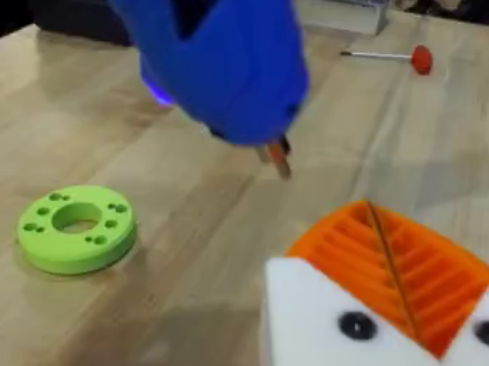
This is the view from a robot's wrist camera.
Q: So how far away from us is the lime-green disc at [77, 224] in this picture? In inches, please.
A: 17 in
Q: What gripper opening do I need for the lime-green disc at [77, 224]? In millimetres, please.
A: 85 mm
